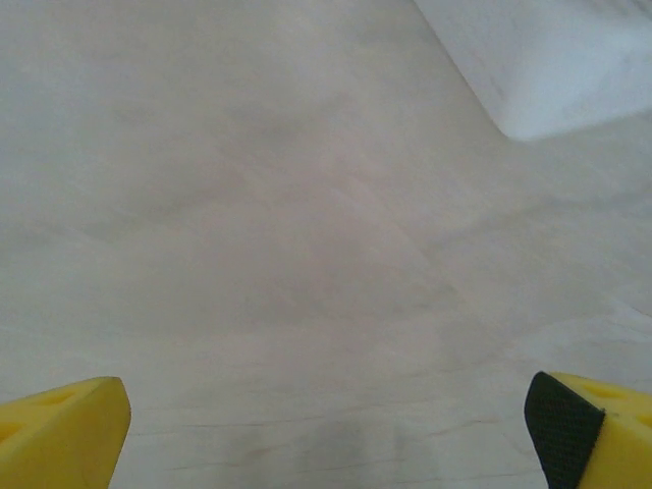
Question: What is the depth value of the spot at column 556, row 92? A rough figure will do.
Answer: The z-distance from the camera to the spot at column 556, row 92 is 193 mm.

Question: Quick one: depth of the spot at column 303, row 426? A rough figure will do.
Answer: Judging by eye, the spot at column 303, row 426 is 179 mm from the camera.

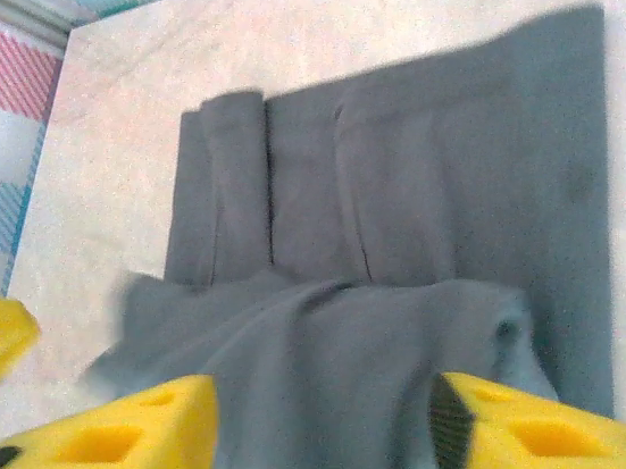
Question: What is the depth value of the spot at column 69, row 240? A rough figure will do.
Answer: The z-distance from the camera to the spot at column 69, row 240 is 440 mm.

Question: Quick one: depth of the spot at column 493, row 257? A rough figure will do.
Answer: Judging by eye, the spot at column 493, row 257 is 196 mm from the camera.

